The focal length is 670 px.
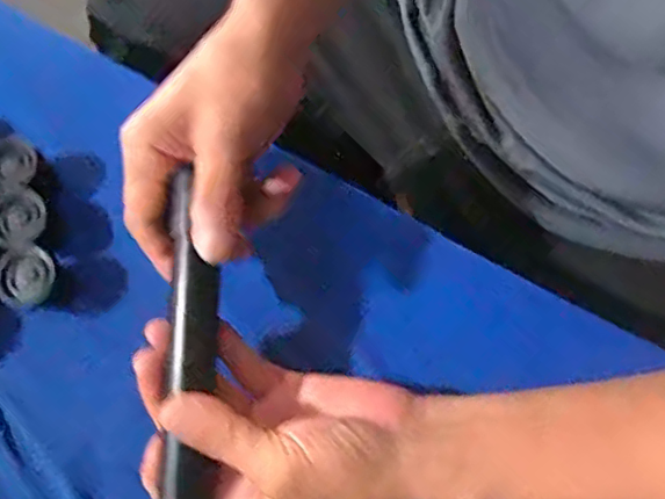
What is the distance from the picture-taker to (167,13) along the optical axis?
59.1 cm

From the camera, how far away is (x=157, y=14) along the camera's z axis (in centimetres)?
58.6

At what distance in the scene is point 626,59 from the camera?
32.0 cm

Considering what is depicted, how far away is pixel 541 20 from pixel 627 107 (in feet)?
0.221

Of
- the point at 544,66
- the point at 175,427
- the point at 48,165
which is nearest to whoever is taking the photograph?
the point at 175,427

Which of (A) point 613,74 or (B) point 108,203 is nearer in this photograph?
(A) point 613,74

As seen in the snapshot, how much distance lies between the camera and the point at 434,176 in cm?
49.0

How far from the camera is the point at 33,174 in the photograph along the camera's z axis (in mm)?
401

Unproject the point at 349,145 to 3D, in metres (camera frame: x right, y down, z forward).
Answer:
(0.012, -0.075, 0.484)

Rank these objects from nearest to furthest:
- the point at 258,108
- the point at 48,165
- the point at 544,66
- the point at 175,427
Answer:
1. the point at 175,427
2. the point at 258,108
3. the point at 544,66
4. the point at 48,165

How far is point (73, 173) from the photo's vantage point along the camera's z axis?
42.2 cm

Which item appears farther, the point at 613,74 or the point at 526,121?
the point at 526,121

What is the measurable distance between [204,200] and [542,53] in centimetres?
20.4

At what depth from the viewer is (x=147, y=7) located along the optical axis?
58.2 cm

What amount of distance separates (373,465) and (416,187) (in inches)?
9.38

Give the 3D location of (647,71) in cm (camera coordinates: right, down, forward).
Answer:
(14.6, -8.3, 31.1)

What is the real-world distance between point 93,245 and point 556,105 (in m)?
0.291

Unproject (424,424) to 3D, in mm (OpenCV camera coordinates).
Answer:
(44, 84, 326)

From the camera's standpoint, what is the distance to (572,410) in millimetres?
327

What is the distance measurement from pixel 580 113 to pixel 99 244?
29.6 centimetres

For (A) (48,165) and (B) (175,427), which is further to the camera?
(A) (48,165)

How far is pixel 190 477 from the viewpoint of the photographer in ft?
1.061
